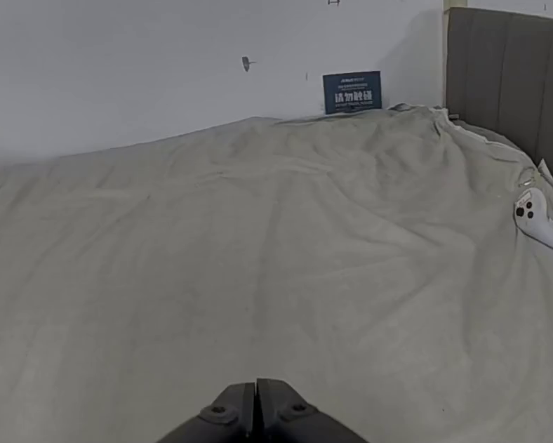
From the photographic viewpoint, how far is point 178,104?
45.04 inches

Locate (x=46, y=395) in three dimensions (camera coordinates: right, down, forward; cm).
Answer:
(-26.0, 20.1, 37.8)

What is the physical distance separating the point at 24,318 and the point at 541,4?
1.589 meters

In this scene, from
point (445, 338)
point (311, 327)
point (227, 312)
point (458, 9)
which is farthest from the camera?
point (458, 9)

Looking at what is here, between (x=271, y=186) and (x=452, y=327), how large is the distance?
0.426 meters

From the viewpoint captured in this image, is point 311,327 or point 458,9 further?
point 458,9

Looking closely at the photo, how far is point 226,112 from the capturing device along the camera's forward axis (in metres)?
1.167

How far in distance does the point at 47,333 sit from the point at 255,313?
0.282 m

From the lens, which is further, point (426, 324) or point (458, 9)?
point (458, 9)

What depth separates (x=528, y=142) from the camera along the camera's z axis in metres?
0.666

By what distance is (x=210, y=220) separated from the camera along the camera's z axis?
658 mm

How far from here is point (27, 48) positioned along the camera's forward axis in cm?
100.9

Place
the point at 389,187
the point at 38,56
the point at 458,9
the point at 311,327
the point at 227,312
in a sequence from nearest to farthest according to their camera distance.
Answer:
the point at 311,327 → the point at 227,312 → the point at 389,187 → the point at 458,9 → the point at 38,56

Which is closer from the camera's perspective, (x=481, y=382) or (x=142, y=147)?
(x=481, y=382)

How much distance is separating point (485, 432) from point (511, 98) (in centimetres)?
66.6

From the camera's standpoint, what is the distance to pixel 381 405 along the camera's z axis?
349 millimetres

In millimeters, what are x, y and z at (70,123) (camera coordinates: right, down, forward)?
(-660, -314, 1143)

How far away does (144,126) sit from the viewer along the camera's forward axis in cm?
116.9

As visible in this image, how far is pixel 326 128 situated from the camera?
99.5 cm

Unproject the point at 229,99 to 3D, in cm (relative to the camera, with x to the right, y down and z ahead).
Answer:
(-13.8, -36.4, 114.7)

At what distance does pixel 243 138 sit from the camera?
3.292 ft

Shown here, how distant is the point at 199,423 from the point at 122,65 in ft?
3.928

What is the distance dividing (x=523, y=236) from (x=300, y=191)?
0.381 meters
